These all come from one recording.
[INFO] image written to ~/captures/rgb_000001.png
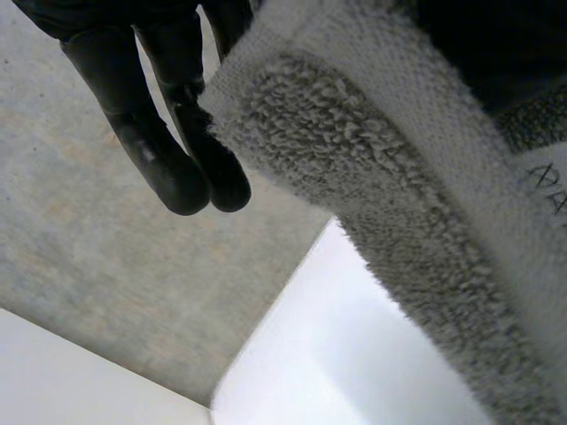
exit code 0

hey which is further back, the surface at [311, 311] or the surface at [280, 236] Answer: the surface at [280, 236]
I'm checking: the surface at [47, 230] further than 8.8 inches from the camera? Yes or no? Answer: yes
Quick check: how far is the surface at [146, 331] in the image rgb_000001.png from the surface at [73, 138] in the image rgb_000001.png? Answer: 13.8 inches
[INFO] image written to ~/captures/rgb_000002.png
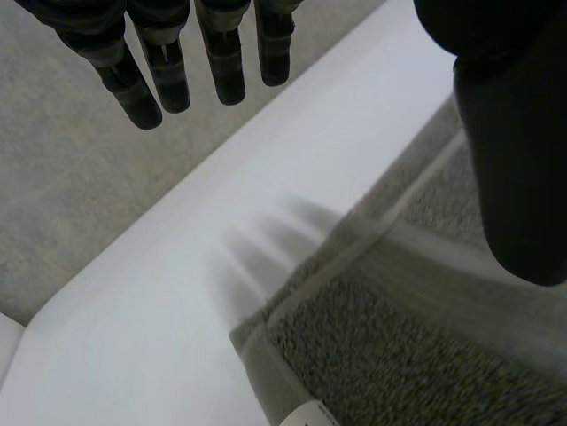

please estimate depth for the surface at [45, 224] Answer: 19.8 inches
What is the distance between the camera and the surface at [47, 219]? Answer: 19.8 inches
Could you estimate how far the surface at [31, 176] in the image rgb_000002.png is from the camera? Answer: 19.0 inches
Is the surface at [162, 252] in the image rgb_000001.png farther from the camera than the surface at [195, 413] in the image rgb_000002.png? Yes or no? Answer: yes
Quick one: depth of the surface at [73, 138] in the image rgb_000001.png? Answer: 21.8 inches
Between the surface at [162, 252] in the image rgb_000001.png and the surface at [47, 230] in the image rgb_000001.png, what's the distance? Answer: 7.1 inches
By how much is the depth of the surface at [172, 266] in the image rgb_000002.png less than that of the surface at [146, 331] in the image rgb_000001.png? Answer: 11.2 inches
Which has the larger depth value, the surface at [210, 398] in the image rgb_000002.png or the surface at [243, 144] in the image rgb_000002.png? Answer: the surface at [243, 144] in the image rgb_000002.png
